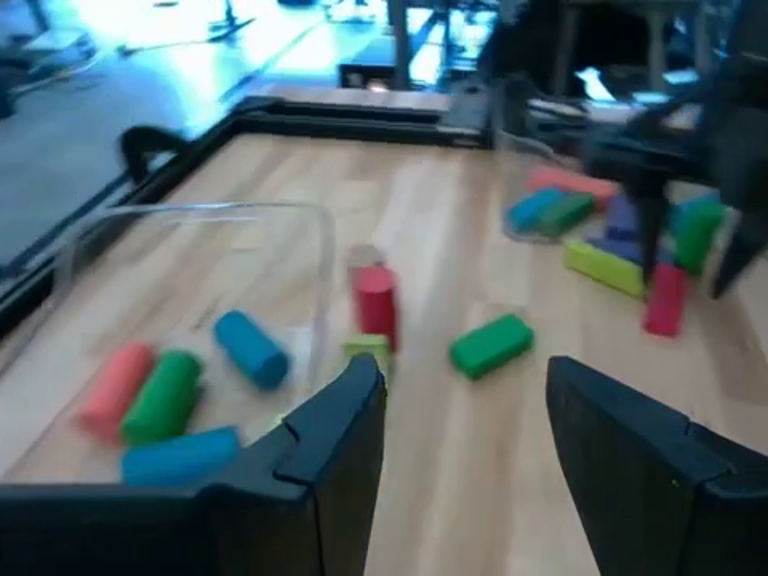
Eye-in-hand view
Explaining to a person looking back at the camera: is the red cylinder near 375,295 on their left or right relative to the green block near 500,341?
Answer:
Right.
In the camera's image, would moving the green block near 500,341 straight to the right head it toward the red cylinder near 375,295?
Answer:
No.
